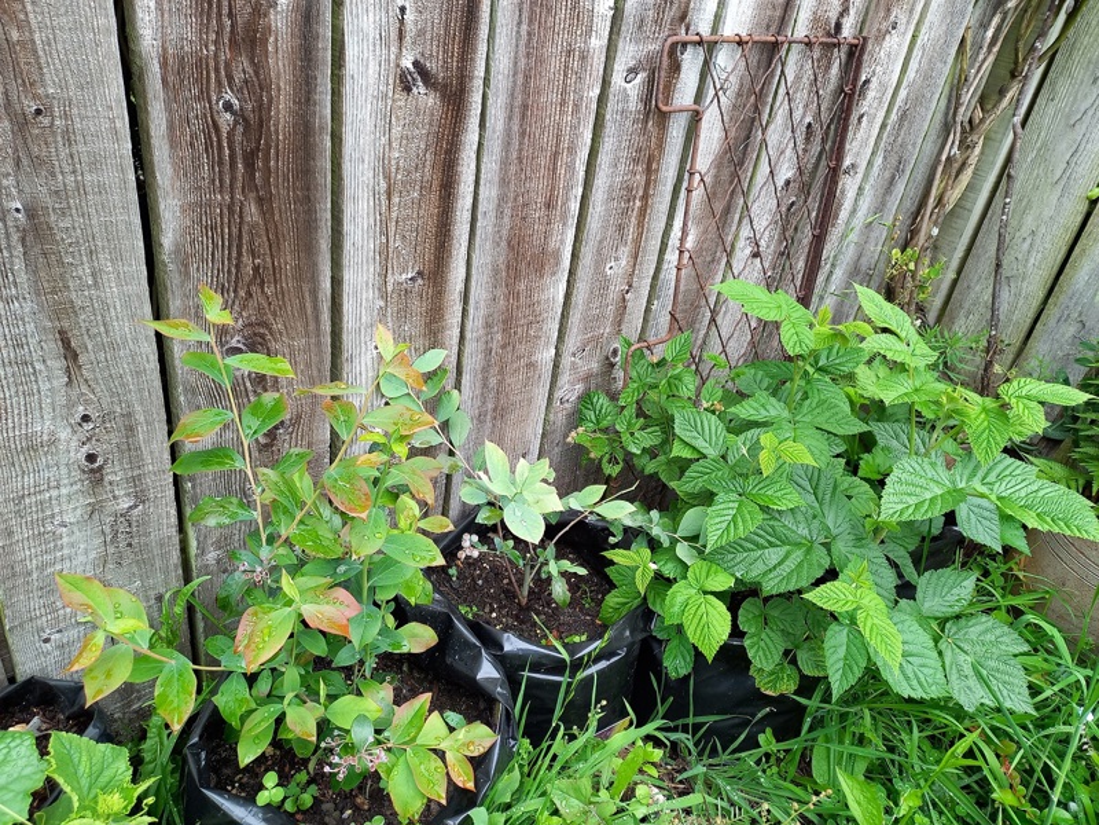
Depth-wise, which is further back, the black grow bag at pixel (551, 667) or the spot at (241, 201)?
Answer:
The black grow bag at pixel (551, 667).
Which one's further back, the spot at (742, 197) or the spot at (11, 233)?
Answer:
The spot at (742, 197).
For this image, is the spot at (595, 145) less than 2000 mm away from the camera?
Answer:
Yes.
